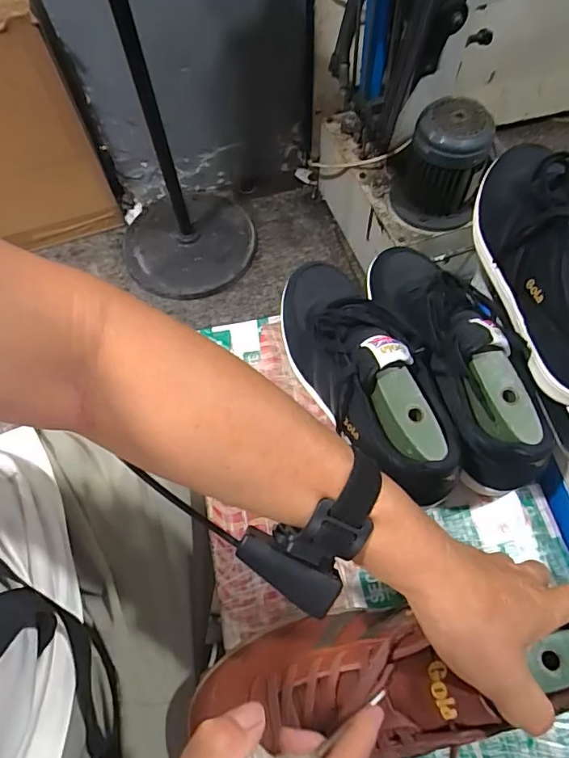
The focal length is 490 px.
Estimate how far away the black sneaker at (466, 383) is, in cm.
45.9
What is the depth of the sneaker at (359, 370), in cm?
45.8
